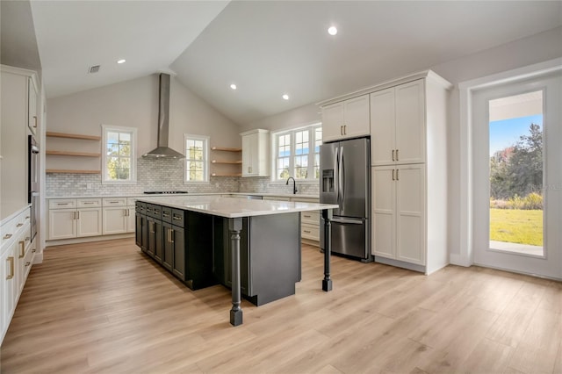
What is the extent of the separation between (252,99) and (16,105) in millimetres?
4332

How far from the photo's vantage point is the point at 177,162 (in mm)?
7234

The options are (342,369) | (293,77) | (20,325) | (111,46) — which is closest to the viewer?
(342,369)

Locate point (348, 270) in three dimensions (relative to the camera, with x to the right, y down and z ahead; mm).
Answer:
(869, 1085, 3750)

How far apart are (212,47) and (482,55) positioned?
440 cm

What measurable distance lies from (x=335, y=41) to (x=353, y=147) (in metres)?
1.60

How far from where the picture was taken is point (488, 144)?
381 centimetres

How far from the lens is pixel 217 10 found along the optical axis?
4.52m

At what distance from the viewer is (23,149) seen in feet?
10.9

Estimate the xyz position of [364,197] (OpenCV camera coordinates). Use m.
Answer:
(1.20, 0.16, 4.15)

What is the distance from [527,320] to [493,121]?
8.31 feet

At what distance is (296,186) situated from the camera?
6.52 m

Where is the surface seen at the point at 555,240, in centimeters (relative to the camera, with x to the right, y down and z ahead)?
(311, 60, 329)

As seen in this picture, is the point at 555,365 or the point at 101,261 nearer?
the point at 555,365

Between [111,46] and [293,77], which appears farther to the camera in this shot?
[293,77]

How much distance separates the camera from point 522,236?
3551 mm

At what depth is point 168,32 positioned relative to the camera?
456 centimetres

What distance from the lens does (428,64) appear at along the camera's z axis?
414 cm

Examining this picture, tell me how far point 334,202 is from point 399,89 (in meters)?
1.84

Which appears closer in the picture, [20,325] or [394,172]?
[20,325]

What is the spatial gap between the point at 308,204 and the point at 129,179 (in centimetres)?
520

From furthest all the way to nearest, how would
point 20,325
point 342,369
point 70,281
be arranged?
point 70,281
point 20,325
point 342,369

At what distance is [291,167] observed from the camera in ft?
21.9
